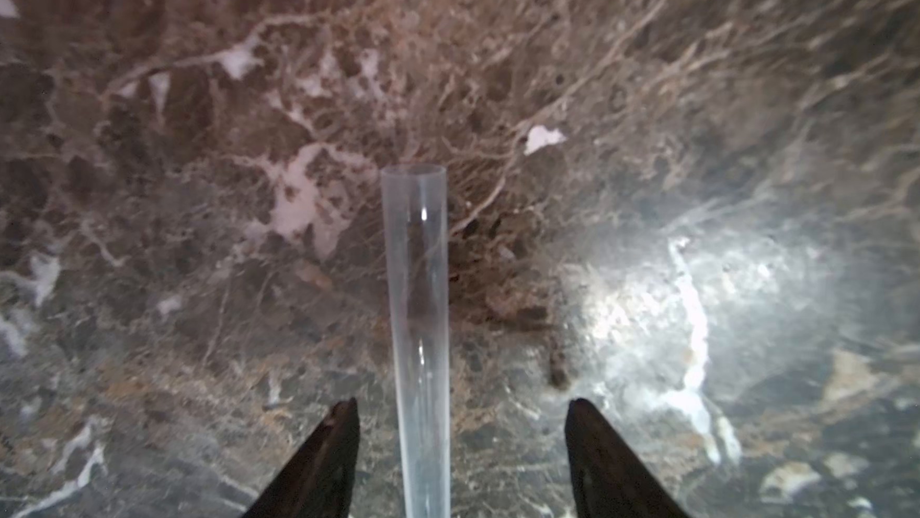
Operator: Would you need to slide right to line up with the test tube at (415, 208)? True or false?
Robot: False.
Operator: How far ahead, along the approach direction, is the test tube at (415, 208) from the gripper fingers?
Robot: ~0.020 meters.
